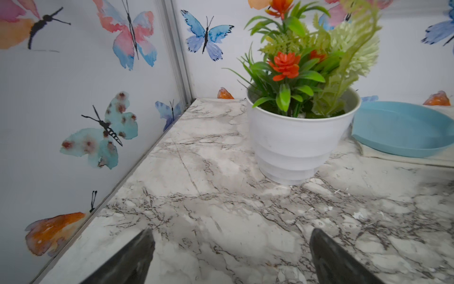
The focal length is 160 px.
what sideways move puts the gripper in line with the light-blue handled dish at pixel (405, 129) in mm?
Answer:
Right: 326 mm.
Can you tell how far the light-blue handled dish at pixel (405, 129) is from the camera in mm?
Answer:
292 mm.
